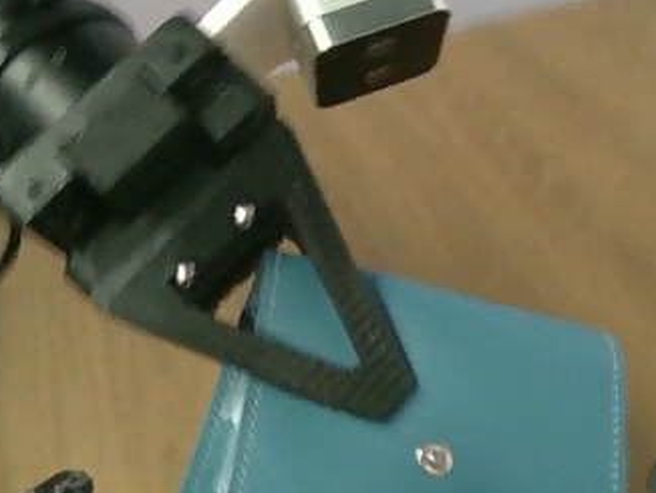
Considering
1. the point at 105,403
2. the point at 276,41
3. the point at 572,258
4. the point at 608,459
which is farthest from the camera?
the point at 572,258

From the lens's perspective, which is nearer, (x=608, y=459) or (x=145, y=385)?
(x=608, y=459)

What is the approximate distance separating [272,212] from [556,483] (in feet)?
0.335

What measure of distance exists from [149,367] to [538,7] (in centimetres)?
54.0

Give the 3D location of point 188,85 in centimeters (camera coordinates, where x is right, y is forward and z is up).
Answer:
(-3.3, 19.1, 3.9)

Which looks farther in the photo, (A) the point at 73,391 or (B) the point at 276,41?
(A) the point at 73,391

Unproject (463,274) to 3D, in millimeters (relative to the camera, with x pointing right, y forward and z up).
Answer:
(79, 455, -16)

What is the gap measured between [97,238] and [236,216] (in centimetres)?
3.4

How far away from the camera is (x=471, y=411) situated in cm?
20.4

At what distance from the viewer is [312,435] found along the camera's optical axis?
0.196m

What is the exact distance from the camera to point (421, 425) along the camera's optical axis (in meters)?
0.201

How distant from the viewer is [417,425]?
0.200 m

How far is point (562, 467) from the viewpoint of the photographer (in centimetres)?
20.3

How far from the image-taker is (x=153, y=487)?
0.377 metres

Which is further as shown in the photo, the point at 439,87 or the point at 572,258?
the point at 439,87

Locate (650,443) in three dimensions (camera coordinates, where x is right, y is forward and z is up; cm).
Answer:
(14.9, 35.4, -9.1)

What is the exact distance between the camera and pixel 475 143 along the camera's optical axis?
55.1cm

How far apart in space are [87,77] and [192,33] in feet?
0.131

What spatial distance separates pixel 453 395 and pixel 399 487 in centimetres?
2.8

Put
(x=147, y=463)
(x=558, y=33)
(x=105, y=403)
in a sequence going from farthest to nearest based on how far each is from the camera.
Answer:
(x=558, y=33), (x=105, y=403), (x=147, y=463)

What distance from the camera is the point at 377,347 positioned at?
201mm

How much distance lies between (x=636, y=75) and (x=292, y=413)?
0.492 m

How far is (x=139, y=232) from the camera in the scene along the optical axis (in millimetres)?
196
